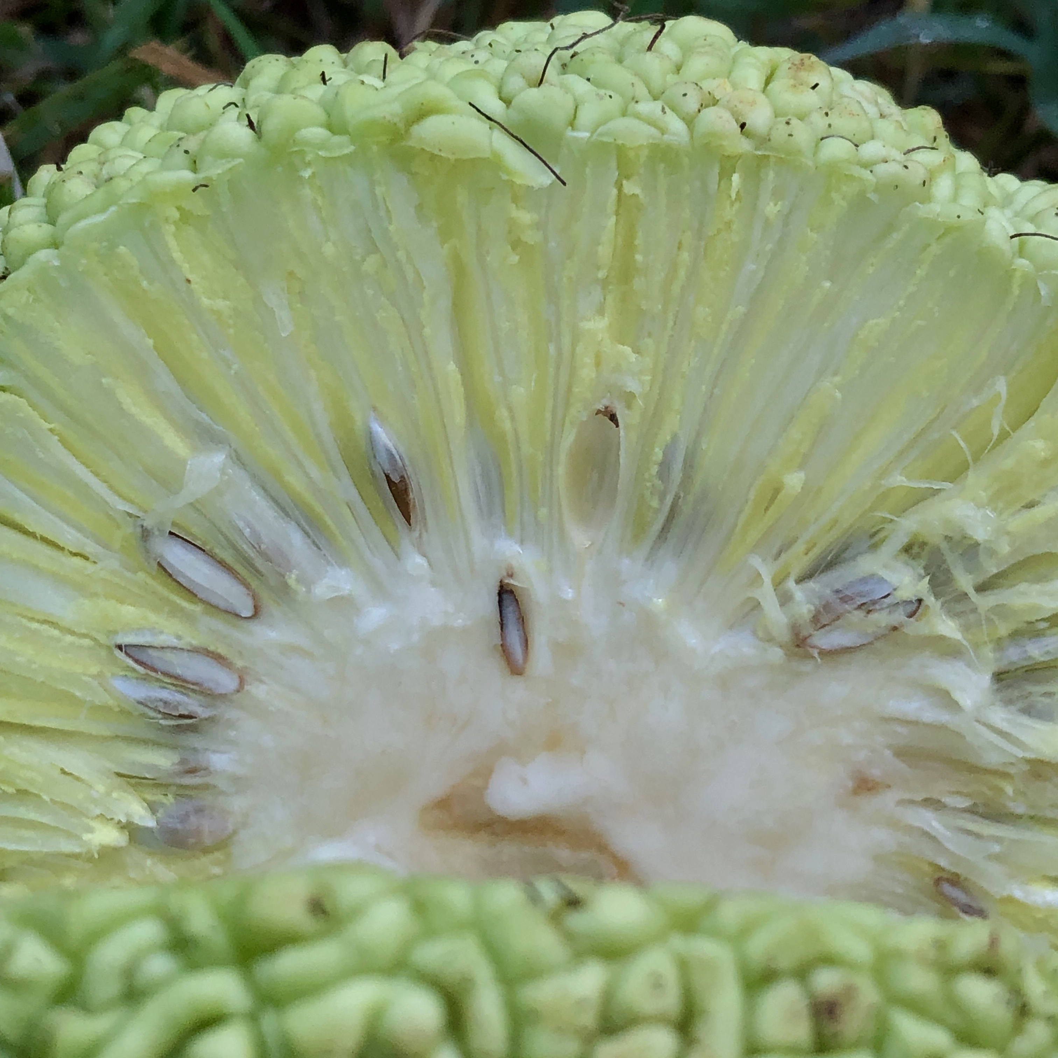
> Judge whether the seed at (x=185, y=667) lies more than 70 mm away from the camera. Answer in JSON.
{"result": true}
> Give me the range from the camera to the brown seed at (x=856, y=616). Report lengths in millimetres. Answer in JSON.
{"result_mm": 134}
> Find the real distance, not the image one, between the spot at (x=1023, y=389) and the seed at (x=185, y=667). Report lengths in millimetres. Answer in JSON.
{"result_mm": 67}
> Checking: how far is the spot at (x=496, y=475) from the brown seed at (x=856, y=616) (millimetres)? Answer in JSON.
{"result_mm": 30}
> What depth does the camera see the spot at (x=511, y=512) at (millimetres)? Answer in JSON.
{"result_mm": 133}
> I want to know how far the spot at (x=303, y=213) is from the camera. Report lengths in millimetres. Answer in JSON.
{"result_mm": 122}
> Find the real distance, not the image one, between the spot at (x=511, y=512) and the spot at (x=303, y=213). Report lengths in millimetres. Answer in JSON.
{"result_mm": 28}
